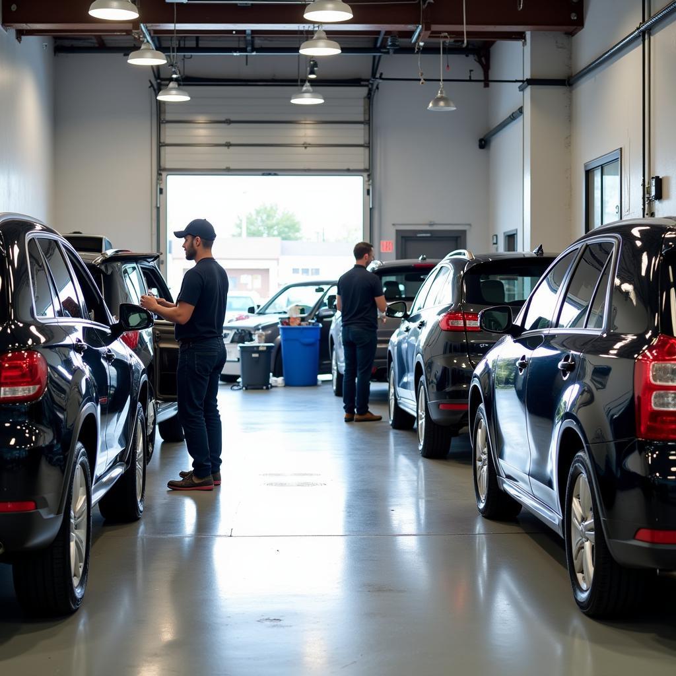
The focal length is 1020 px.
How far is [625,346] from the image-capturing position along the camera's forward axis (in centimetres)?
377

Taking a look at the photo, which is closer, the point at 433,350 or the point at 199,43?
the point at 433,350

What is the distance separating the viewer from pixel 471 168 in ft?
71.9

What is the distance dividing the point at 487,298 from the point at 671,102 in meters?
5.80

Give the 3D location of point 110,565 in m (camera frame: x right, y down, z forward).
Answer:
(-1.14, 1.14, 5.11)

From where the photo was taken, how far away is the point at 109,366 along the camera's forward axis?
4992 millimetres

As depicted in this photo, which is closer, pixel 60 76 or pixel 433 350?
pixel 433 350

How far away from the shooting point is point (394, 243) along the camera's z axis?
22.0m

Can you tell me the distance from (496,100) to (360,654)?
18440mm

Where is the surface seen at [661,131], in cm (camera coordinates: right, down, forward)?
(403, -257, 1272)

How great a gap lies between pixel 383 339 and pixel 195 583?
810cm

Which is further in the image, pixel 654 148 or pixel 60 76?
pixel 60 76

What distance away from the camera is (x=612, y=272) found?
13.5 feet

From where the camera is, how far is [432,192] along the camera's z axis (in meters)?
22.0

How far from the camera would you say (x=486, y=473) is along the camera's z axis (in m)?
6.03

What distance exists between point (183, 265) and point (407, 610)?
21.4 meters

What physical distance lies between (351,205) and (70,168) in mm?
6007

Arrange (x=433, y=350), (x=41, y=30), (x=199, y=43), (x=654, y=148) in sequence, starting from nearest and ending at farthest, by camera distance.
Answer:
(x=433, y=350), (x=654, y=148), (x=41, y=30), (x=199, y=43)

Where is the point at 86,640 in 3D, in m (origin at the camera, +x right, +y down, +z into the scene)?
(-0.96, 1.16, 3.91)

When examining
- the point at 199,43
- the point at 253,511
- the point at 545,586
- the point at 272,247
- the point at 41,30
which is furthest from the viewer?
the point at 272,247

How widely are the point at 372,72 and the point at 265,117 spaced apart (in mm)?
2476

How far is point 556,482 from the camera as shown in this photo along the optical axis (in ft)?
14.5

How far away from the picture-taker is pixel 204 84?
70.7 ft
